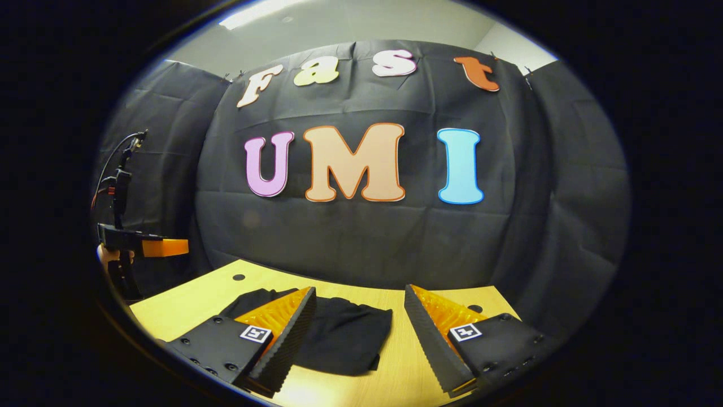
The depth of the spot at pixel <263, 293> is 493 millimeters.
The spot at pixel <497, 135> is at a depth of 468 millimeters.
The spot at pixel <334, 91> and the spot at pixel <301, 112> sit about 170 millimeters from each other.
Measured from the camera, the spot at pixel <454, 106> is 492 millimeters away.
The depth at the spot at pixel <383, 308> is 487 millimeters.
